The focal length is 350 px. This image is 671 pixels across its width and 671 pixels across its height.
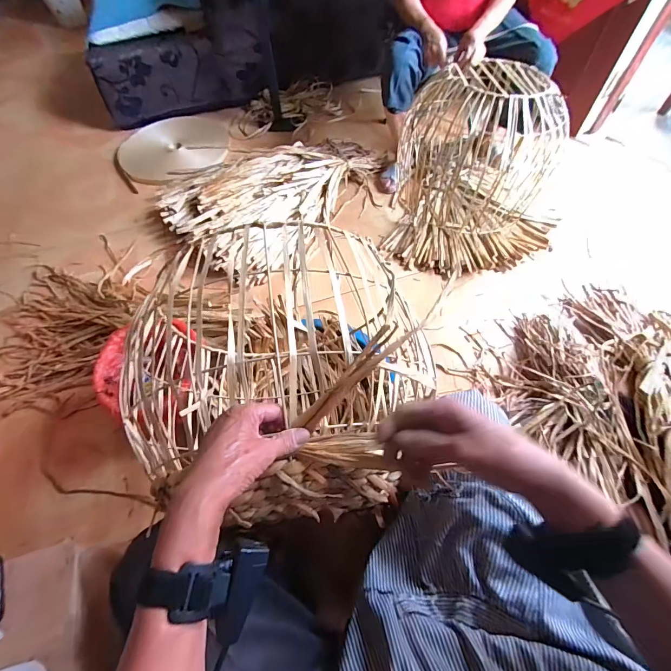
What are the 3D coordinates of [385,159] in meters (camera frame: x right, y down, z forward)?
(0.221, -0.786, 1.549)

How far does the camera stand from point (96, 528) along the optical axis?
2.702 ft

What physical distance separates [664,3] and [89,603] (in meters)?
2.161

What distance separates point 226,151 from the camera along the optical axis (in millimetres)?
1524

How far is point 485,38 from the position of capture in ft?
3.596

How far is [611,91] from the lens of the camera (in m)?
1.413

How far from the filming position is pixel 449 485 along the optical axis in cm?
44.0

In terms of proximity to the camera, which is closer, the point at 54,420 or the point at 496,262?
the point at 54,420

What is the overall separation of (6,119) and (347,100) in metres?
1.585

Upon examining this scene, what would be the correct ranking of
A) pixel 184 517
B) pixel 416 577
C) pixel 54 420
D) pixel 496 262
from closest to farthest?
1. pixel 184 517
2. pixel 416 577
3. pixel 54 420
4. pixel 496 262

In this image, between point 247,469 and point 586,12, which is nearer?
point 247,469

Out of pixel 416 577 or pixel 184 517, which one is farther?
pixel 416 577

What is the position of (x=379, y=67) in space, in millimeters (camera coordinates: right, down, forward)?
(224, -1357, 1761)

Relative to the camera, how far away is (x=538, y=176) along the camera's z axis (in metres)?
1.168

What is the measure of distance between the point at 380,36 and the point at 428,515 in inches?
82.23

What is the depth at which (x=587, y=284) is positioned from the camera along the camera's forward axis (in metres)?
1.159

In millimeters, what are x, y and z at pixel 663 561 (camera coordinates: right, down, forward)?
(263, 181, 279)

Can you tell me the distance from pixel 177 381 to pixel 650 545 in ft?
2.514

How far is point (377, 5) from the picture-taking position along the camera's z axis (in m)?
1.601

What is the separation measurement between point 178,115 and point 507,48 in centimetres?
143.2

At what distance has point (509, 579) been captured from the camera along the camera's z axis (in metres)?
0.385

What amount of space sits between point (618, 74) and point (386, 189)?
1001mm

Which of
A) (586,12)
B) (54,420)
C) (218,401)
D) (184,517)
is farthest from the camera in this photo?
(586,12)
